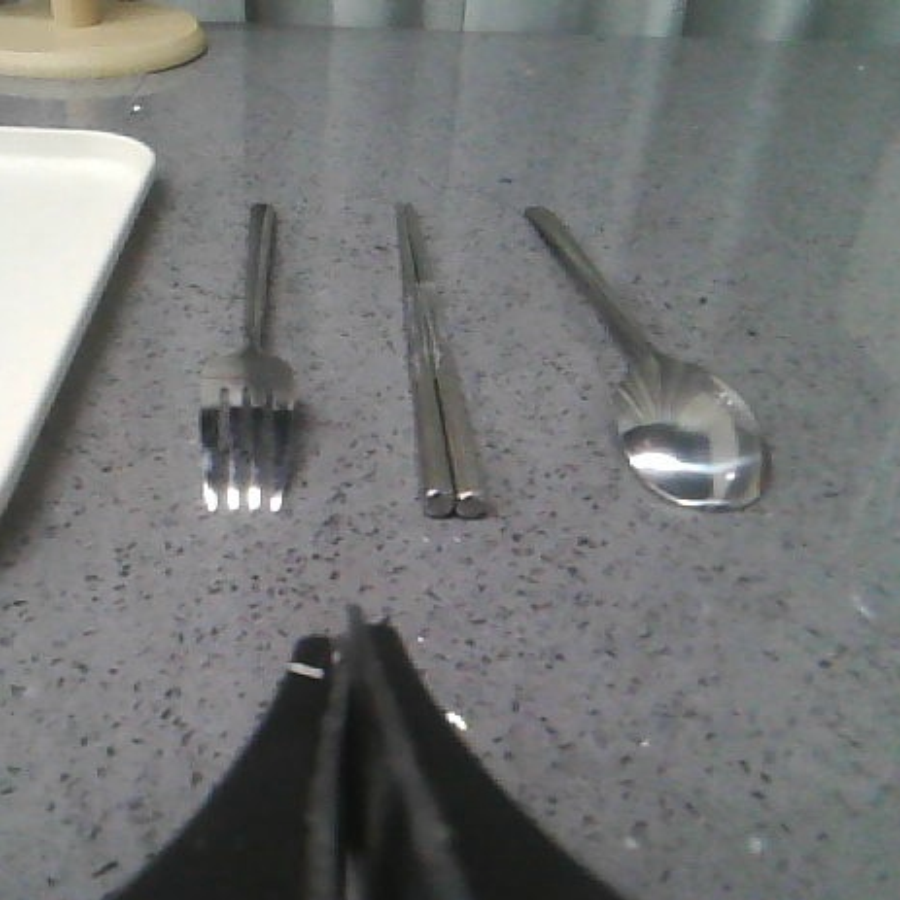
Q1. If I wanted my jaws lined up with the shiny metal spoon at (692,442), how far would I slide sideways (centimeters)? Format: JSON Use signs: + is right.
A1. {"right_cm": 8.7}

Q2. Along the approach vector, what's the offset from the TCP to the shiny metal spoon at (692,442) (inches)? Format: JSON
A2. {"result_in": 5.1}

